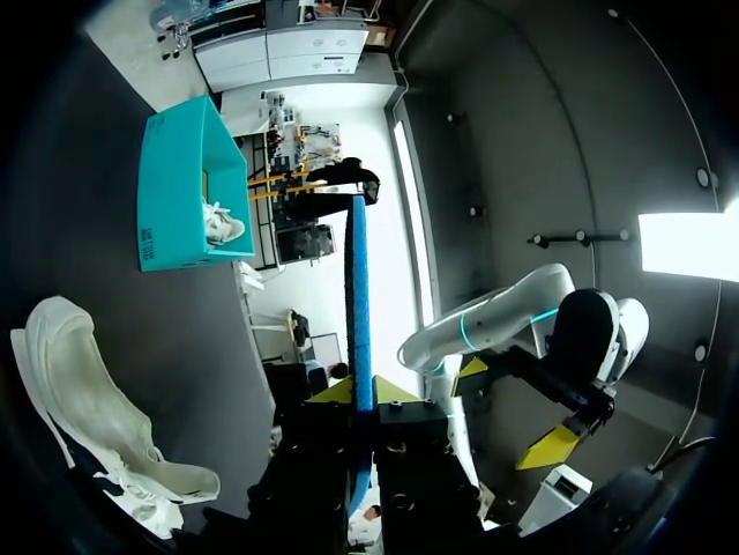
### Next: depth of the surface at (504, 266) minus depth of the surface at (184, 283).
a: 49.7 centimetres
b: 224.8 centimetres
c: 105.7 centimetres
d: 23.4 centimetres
b

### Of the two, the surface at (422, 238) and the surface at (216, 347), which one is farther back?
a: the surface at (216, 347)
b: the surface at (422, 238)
b

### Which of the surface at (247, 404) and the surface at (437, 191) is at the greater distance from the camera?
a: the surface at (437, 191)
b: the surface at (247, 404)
a

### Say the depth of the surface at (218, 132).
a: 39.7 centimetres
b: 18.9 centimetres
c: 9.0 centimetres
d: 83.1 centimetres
a

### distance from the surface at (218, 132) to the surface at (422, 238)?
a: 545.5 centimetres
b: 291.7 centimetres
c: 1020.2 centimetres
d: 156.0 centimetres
b

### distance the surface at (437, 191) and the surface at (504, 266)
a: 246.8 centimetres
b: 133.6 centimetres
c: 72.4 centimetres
b

